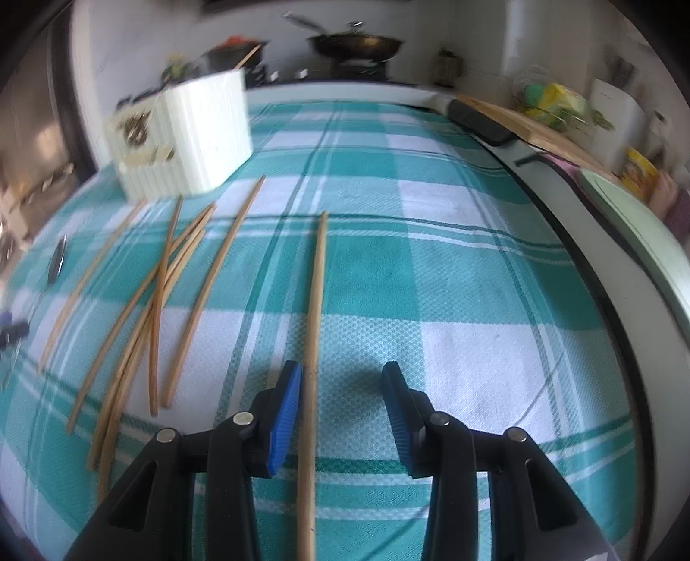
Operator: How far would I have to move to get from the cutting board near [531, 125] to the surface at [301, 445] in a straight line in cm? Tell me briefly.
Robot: About 47.5 cm apart.
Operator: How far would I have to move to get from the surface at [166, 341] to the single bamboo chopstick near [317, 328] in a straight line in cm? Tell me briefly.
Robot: About 9.3 cm apart.
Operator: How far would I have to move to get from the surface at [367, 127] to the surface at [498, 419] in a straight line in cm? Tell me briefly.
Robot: About 44.4 cm apart.
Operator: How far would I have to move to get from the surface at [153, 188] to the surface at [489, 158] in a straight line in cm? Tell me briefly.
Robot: About 47.0 cm apart.
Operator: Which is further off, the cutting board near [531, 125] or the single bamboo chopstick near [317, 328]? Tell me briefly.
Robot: The cutting board.
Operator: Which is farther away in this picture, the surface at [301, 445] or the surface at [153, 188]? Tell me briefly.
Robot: The surface at [153, 188] sits farther back.
